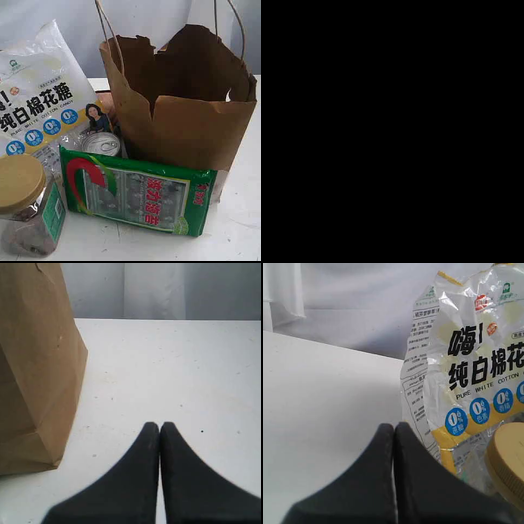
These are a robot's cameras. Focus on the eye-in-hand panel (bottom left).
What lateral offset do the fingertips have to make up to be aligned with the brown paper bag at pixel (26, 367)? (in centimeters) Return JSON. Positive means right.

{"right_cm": -12.1}

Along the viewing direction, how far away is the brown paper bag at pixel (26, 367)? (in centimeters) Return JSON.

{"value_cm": 25.3}

